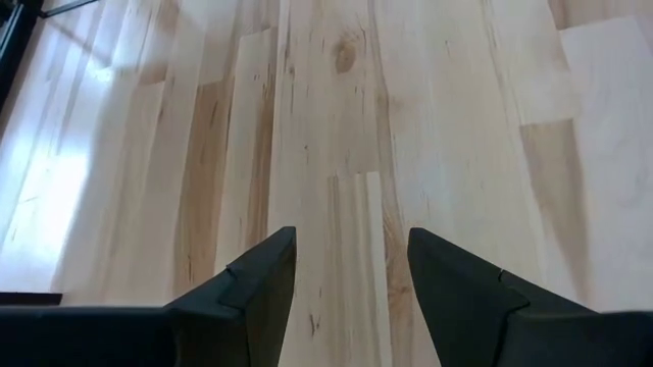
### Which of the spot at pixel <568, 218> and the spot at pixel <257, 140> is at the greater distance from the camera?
The spot at pixel <257, 140>.

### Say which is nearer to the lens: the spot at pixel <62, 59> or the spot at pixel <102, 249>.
The spot at pixel <102, 249>.

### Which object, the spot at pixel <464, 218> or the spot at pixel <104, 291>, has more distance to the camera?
The spot at pixel <104, 291>.

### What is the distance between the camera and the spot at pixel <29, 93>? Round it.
0.43 metres.

